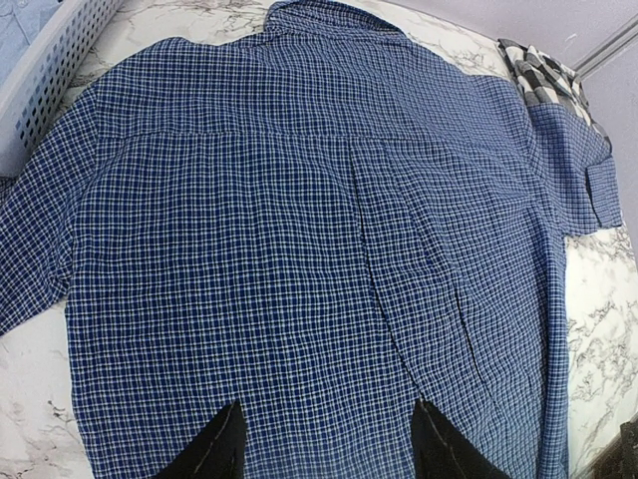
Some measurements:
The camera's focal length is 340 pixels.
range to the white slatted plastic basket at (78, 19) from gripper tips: 326 mm.
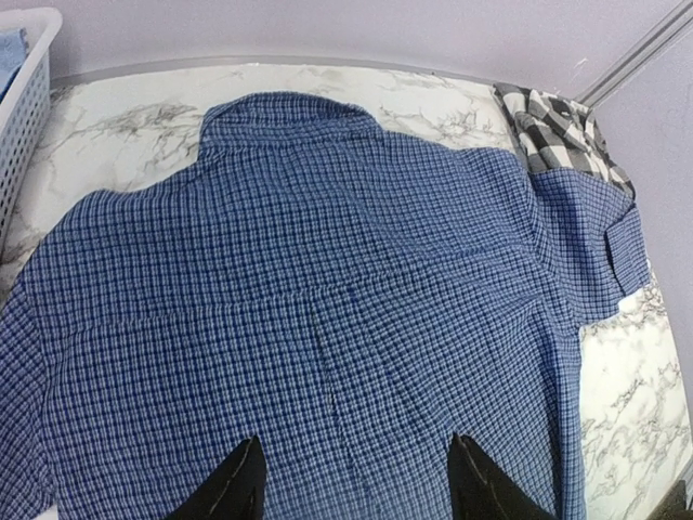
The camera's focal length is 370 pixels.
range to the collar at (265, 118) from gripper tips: 319 mm.
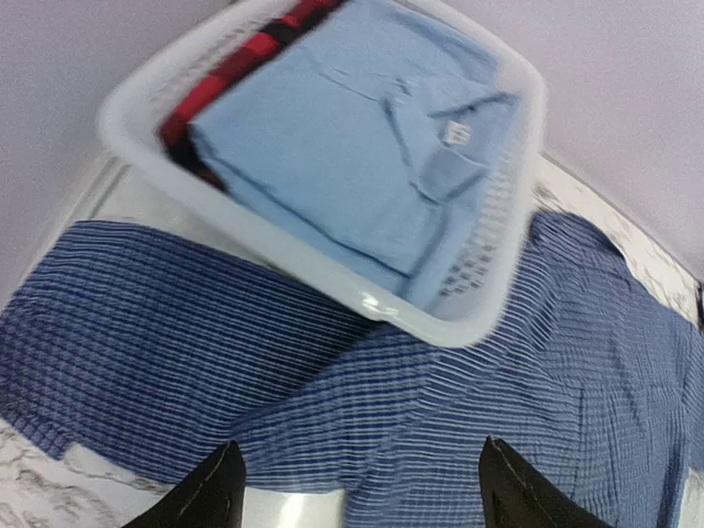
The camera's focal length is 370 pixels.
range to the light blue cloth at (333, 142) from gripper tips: 239 mm.
